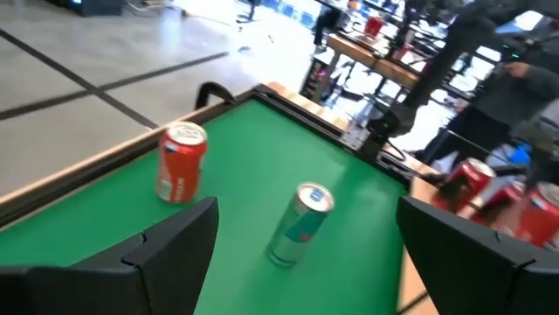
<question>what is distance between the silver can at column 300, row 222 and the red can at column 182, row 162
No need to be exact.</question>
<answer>Roughly 7 inches in a straight line.</answer>
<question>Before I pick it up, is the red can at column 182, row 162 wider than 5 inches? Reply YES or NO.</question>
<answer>NO.</answer>
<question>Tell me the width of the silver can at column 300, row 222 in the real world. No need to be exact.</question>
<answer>Maybe 2 inches.</answer>
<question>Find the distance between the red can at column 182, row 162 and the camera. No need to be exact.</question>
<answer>Close to 15 inches.</answer>
